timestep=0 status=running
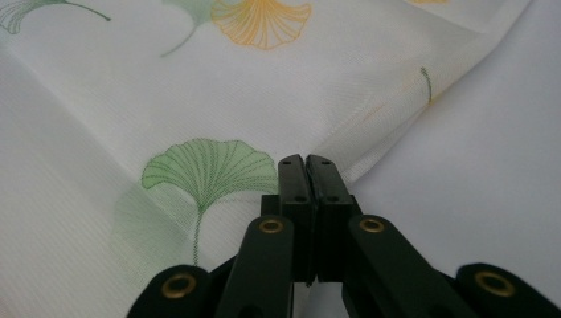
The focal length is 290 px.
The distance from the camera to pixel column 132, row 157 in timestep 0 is 0.129 m.
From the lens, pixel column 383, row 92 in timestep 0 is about 0.133 m away.
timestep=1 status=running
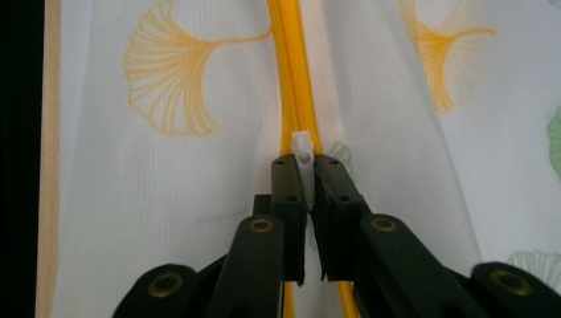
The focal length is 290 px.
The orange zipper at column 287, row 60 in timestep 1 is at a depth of 0.116 m.
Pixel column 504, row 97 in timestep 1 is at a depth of 0.152 m.
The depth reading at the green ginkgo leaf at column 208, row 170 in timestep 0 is 0.125 m.
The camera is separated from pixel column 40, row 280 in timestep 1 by 0.113 m.
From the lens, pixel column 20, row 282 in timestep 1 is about 0.112 m away.
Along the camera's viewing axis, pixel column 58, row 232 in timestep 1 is 0.116 m out.
